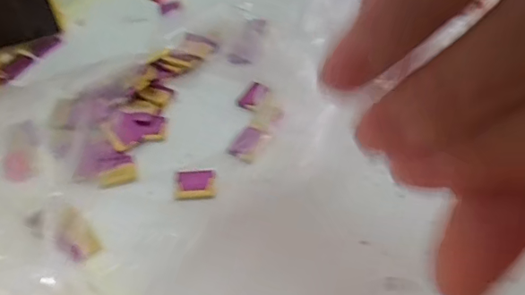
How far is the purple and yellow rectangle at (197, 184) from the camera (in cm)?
50.1
